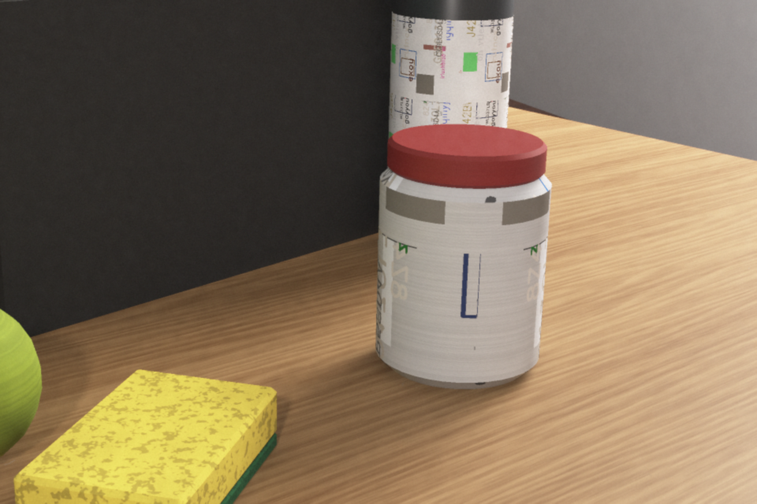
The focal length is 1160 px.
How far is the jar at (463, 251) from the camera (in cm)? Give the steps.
True size: about 12.9 cm
Opposite edges: (460, 388), (467, 125)
Apparent size = sqrt((467 - 460)^2 + (388 - 125)^2) = 263 px
Distance from the camera = focal length * true size / apparent size = 1160 * 12.9 / 263 = 56.9 cm
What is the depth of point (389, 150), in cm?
54.3
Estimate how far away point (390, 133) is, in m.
0.74
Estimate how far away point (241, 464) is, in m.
0.45
